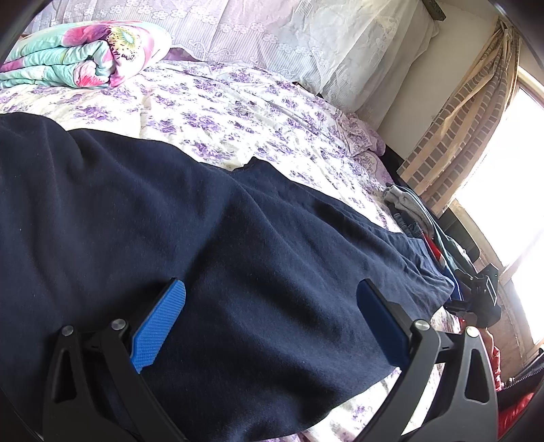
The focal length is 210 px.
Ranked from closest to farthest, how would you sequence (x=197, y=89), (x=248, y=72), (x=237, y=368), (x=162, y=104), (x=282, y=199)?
(x=237, y=368) < (x=282, y=199) < (x=162, y=104) < (x=197, y=89) < (x=248, y=72)

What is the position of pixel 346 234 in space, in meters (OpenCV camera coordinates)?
(0.094, 0.013, 0.245)

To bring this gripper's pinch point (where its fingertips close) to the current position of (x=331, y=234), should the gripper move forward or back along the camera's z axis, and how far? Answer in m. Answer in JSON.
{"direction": "forward", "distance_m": 0.091}

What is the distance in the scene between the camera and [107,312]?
6.9 cm

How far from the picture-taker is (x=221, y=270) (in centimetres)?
12.1

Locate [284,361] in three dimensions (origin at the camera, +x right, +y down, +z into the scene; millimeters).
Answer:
(7, 74, 95)

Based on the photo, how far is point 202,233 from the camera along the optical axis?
0.414ft

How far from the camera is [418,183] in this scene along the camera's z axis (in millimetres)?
699

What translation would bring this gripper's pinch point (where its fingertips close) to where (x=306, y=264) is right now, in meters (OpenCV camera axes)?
(0.029, -0.002, 0.036)

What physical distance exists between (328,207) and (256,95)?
479 millimetres

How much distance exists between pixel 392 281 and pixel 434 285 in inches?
7.73

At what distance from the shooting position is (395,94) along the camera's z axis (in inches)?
30.98

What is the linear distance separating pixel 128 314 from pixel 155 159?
0.090 meters

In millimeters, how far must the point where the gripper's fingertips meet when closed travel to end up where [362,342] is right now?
91

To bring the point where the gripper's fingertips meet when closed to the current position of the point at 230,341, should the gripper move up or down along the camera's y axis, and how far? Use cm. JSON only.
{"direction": "down", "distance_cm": 2.5}

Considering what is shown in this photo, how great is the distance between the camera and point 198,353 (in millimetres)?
82

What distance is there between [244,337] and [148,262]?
0.209 feet

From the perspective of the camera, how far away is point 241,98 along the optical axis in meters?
0.494

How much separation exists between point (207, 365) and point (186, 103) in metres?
0.401

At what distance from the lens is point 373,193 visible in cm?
54.6

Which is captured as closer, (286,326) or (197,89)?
(286,326)

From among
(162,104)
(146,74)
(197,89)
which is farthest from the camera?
(197,89)

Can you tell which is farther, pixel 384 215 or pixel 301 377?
pixel 384 215

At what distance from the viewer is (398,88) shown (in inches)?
30.21

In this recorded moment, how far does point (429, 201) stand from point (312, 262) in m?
0.864

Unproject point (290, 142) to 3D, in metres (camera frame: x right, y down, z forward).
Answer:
(0.046, -0.184, 0.451)

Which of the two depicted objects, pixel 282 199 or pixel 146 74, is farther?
pixel 146 74
